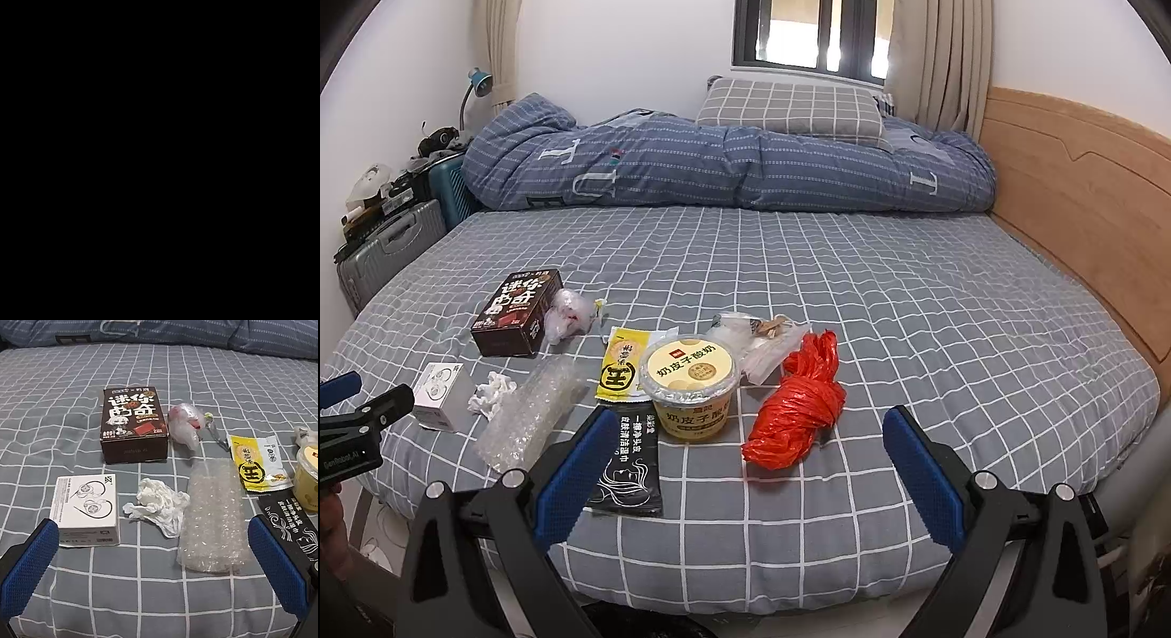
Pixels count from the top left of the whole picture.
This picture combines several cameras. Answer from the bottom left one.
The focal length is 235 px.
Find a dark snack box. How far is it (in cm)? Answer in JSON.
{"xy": [134, 426], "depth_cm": 31.4}
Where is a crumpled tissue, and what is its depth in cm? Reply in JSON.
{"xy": [159, 504], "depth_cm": 25.6}
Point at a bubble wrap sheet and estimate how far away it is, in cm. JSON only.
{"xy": [212, 519], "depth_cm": 22.9}
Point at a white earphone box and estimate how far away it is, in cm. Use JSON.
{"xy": [87, 511], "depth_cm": 22.0}
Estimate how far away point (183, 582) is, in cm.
20.8
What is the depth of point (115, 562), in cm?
22.0
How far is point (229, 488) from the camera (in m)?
0.256
